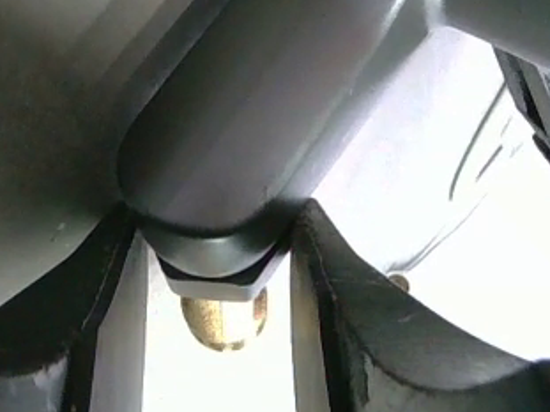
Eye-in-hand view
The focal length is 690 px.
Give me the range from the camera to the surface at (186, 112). 11.4 cm or so.
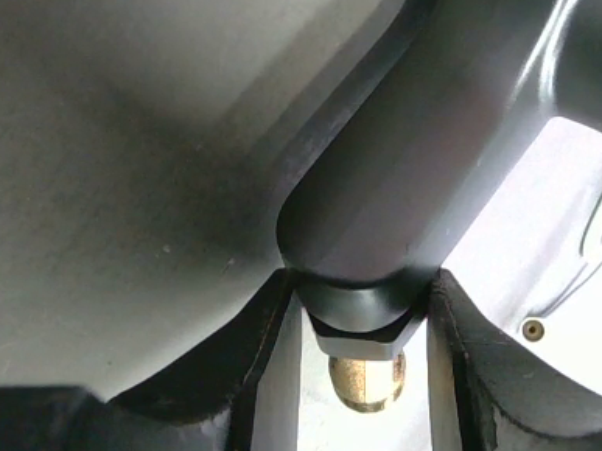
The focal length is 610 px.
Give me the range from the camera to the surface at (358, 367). 14.9 cm or so.
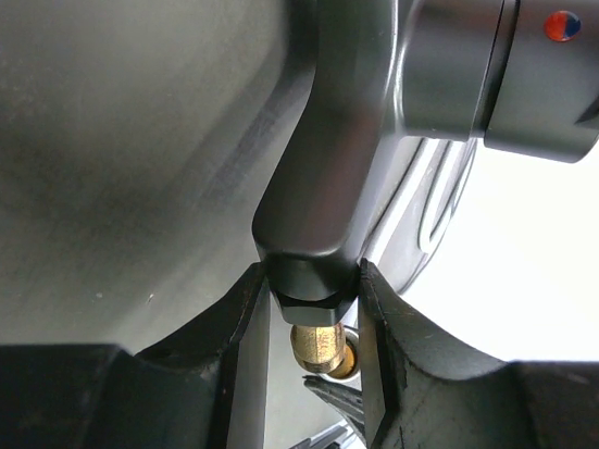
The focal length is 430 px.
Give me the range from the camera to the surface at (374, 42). 12.4 cm or so.
